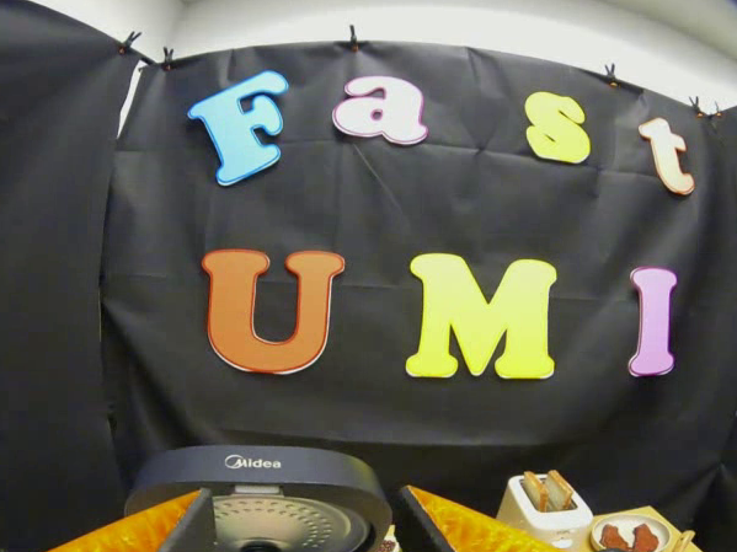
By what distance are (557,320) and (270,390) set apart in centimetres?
67.9

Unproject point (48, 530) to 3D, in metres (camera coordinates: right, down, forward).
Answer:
(-0.694, 0.615, 0.459)

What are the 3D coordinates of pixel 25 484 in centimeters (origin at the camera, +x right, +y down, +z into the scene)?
(-69.9, 46.4, 45.6)

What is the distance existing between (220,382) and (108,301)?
360 mm

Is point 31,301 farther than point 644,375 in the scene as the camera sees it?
No

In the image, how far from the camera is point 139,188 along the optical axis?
0.844 m

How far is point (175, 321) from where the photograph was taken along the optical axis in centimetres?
82.2

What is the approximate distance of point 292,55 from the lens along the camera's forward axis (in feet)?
3.079

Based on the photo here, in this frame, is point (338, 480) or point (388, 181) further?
point (388, 181)

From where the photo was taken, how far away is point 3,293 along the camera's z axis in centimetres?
51.4

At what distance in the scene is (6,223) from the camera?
52.5 cm

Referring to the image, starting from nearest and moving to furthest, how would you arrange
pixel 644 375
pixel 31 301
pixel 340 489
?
pixel 340 489, pixel 31 301, pixel 644 375

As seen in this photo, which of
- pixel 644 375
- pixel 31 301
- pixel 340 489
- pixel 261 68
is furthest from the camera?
pixel 261 68

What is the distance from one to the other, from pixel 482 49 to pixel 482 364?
972mm

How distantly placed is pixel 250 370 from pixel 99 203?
0.597 meters

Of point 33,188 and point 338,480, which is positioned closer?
point 338,480

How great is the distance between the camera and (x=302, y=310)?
851 millimetres

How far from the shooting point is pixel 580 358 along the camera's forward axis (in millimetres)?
786

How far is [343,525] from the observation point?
0.277 meters

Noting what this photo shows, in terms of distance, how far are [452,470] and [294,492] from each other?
2.227ft

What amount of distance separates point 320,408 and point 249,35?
124.1 cm

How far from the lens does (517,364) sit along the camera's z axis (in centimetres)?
81.8

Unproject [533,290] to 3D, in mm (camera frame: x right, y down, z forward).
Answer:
(375, 28, 837)
